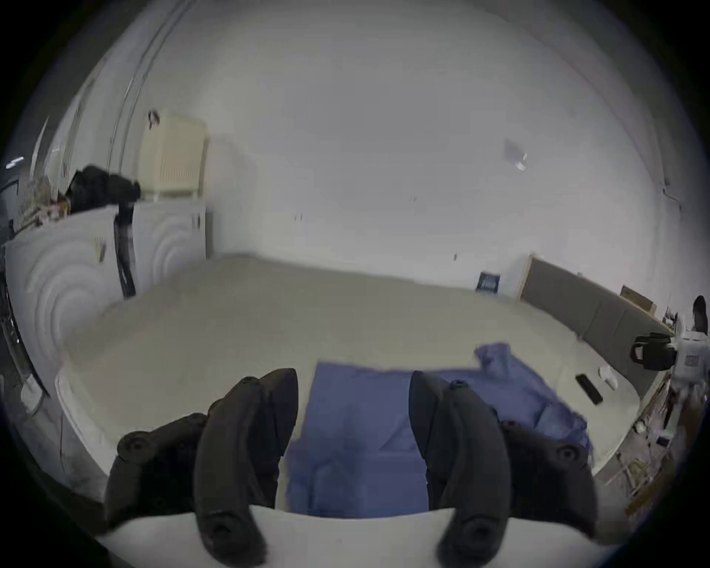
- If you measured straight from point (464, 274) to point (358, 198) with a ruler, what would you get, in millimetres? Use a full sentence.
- distance from point (464, 274) to point (358, 198) is roughly 816 mm
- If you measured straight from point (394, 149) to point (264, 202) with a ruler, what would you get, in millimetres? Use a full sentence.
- distance from point (394, 149) to point (264, 202) is roughly 824 mm
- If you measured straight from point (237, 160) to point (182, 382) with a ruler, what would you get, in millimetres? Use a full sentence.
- distance from point (237, 160) to point (182, 382) is roughly 1293 mm
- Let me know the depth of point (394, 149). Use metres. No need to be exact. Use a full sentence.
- The distance between the lens and point (394, 149) is 1.01 m.
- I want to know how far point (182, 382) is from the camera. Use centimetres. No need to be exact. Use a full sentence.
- In this image, the depth of point (182, 382) is roughly 29 cm.
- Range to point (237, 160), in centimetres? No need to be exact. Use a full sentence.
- The camera sees point (237, 160) at a depth of 104 cm.
